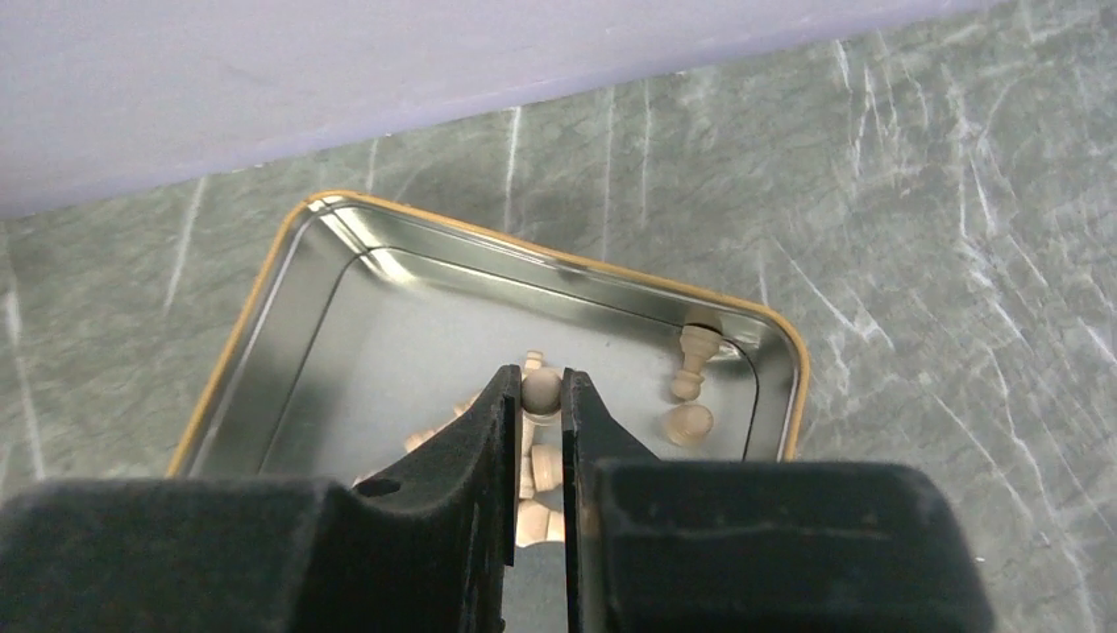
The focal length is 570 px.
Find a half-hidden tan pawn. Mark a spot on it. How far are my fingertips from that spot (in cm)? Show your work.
Where the fingertips would meet: at (546, 385), depth ≈ 14.9 cm
Half-hidden tan pawn: at (700, 342), depth ≈ 21.6 cm
Ahead = object depth − fingertip depth = 21.6 − 14.9 = 6.7 cm
Right of the fingertips ≈ 5.5 cm
Down from the fingertips ≈ -0.8 cm
Distance = √(ahead² + right² + down²) = √(6.7² + 5.5² + (-0.8)²) = 8.7 cm
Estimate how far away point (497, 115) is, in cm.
27.2
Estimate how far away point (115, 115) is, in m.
0.232
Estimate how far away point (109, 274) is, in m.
0.252
